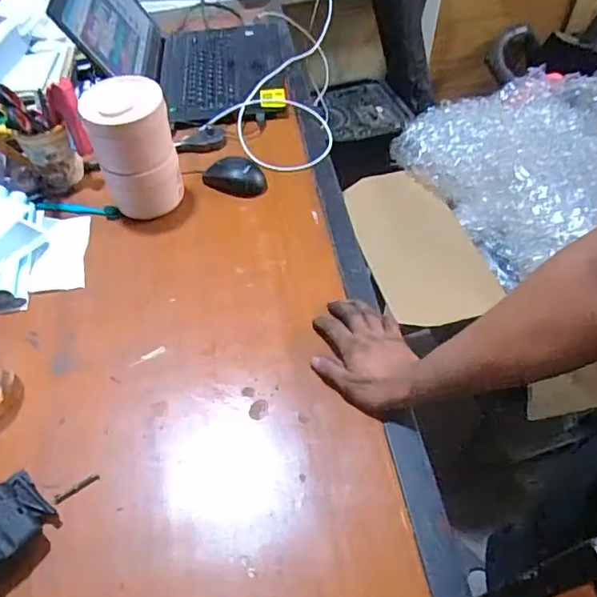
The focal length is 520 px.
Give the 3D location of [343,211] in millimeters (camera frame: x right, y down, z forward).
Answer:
(68, -133, 821)

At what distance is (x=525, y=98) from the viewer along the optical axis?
43.03 inches

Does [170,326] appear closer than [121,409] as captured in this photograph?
No

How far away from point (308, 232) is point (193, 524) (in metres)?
0.458

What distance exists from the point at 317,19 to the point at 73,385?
1.204m

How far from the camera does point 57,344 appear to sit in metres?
0.675

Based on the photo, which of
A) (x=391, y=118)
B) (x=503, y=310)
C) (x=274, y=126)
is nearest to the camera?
(x=503, y=310)

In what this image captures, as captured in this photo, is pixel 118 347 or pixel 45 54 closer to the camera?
pixel 118 347

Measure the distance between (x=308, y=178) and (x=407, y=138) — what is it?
0.286 metres

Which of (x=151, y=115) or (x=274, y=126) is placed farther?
(x=274, y=126)

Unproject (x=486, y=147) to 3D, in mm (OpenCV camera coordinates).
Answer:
(320, -255, 930)

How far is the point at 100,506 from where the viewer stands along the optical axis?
0.522 metres

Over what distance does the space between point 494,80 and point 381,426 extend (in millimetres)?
1536

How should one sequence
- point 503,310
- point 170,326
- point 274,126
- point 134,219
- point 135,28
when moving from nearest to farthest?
point 503,310 < point 170,326 < point 134,219 < point 274,126 < point 135,28

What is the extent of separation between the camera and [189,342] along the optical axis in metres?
0.666

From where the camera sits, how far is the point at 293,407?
59.8cm

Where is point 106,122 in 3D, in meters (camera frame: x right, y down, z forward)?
(-0.260, -0.237, 0.703)

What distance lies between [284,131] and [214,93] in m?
0.176

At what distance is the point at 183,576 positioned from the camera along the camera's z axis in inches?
18.95

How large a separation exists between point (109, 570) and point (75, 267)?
43.9cm

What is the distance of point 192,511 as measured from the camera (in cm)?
52.1

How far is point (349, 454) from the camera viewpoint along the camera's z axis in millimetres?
565

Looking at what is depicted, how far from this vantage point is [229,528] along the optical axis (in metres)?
0.512
